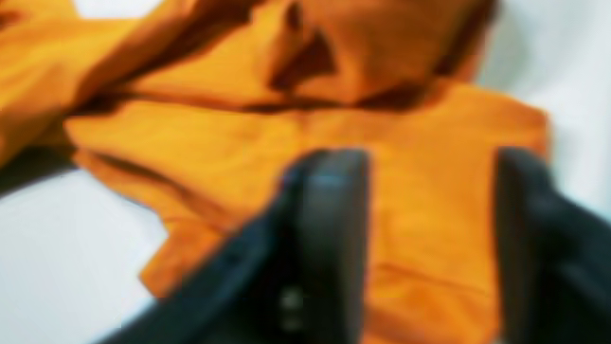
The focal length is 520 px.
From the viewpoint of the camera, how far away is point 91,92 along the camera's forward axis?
0.340 m

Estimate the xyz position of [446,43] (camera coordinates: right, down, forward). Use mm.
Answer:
(69, -63, 249)

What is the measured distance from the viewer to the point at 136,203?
1.027 feet

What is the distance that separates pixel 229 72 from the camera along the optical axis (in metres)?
0.306

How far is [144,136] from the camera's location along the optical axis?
0.313 meters

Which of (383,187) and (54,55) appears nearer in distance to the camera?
(383,187)

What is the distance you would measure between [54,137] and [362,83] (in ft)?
0.678

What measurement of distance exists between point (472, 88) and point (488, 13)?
0.157ft

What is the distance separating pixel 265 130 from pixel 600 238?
0.221 m

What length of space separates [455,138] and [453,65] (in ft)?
0.139

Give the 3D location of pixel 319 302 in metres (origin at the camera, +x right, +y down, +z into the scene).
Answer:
(0.003, 0.023, 0.091)

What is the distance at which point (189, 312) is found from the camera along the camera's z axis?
0.074 metres

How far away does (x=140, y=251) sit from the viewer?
0.295 metres

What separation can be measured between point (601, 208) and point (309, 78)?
156 millimetres

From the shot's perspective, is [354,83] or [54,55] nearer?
[354,83]

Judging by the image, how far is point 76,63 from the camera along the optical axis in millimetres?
339

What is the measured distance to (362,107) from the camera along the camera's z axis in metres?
0.260

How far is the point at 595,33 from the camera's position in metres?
0.233

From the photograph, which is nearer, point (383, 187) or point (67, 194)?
point (383, 187)

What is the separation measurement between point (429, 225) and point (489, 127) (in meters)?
0.053

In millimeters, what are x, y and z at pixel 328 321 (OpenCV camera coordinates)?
(4, 27, 92)
